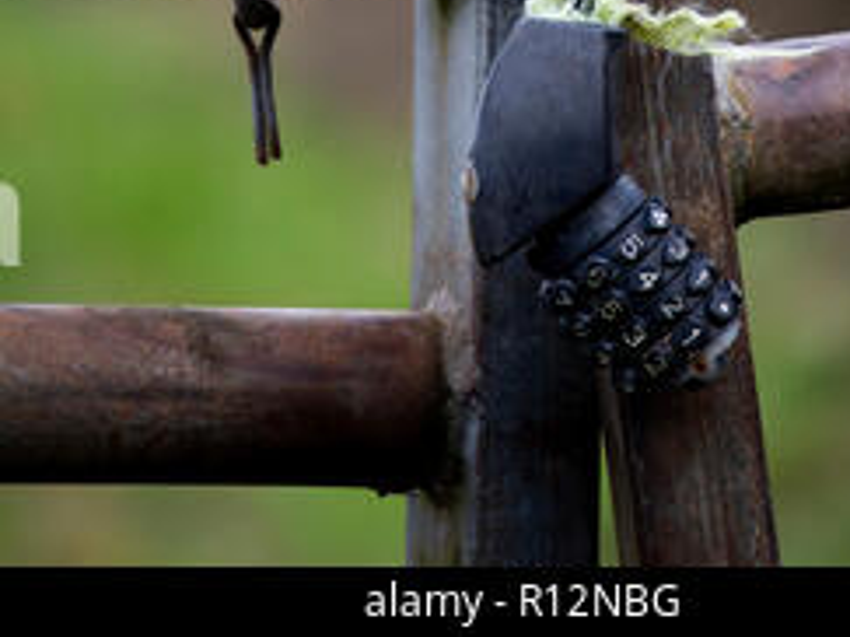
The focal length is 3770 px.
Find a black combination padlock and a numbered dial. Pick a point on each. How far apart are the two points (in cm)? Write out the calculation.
Black combination padlock: at (592, 215), depth ~ 93.5 cm
Numbered dial: at (638, 292), depth ~ 93.9 cm
Difference across the image ~ 2.3 cm
Depth difference = 93.9 - 93.5 = 0.4 cm
Straight-line distance = sqrt(difference across the image**2 + depth difference**2) = sqrt(2.3**2 + 0.4**2) = 2.3 cm
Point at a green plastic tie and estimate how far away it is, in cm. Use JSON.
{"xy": [641, 19], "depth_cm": 96.1}
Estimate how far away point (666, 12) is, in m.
0.983
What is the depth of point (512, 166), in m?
0.936
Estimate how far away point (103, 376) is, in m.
1.009
